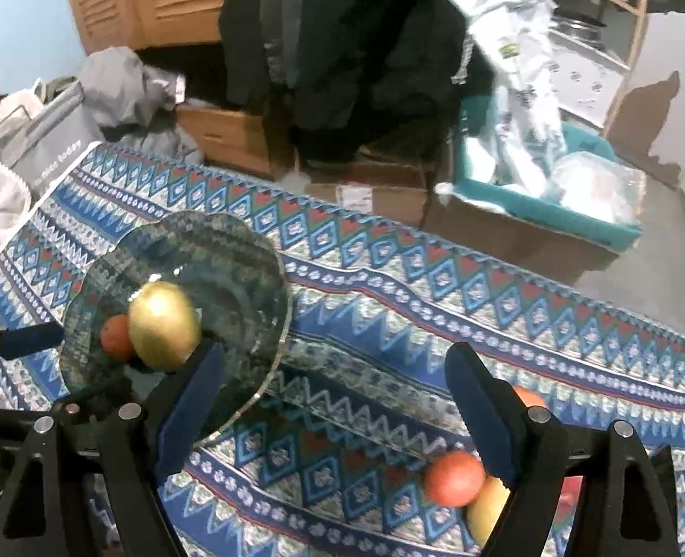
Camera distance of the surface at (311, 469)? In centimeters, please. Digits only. 21.5
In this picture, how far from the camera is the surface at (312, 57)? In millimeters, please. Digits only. 430
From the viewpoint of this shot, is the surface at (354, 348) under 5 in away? No.
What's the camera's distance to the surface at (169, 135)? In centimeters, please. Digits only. 78.9
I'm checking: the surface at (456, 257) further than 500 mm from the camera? No.
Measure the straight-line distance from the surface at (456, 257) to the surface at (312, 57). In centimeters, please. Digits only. 37.8
